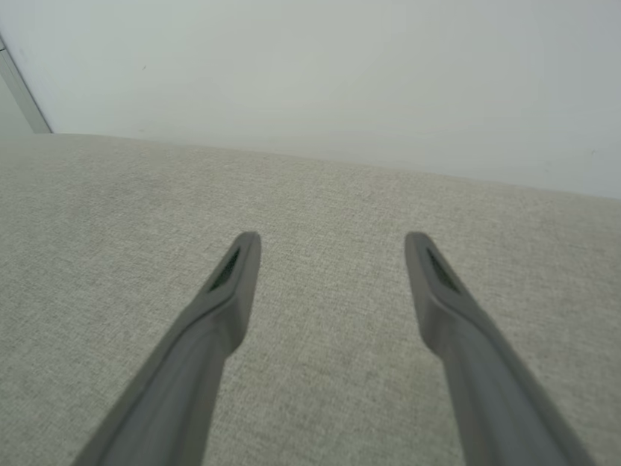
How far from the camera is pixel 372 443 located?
132 millimetres

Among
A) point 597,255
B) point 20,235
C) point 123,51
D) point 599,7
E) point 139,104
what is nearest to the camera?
point 597,255

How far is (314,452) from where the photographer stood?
132mm

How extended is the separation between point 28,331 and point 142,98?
0.52 metres

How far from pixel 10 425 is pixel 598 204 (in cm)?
35.2

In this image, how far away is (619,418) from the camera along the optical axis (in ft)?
0.41

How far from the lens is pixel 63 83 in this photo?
0.68m

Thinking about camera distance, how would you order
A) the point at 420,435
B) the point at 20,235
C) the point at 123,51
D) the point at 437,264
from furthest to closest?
the point at 123,51
the point at 20,235
the point at 420,435
the point at 437,264

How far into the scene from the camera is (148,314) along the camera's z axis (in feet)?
0.63

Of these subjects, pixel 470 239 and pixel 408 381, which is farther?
pixel 470 239

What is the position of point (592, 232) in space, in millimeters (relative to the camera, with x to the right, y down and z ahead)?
(173, 0, 213)

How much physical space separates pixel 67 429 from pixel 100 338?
0.04 meters

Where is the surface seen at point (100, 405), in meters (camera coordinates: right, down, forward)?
(-0.088, 0.072, 0.156)

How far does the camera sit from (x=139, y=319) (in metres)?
0.19

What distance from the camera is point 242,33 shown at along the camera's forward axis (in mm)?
465

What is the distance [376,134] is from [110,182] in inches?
11.96

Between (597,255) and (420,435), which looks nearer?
(420,435)

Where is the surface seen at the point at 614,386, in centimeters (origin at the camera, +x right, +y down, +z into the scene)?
(11.9, 6.1, 13.5)

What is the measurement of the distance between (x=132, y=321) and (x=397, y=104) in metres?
0.37

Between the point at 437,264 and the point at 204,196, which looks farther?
the point at 204,196

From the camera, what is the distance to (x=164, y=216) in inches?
10.49

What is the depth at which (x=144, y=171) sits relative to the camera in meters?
0.34

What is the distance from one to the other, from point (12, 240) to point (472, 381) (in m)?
0.31
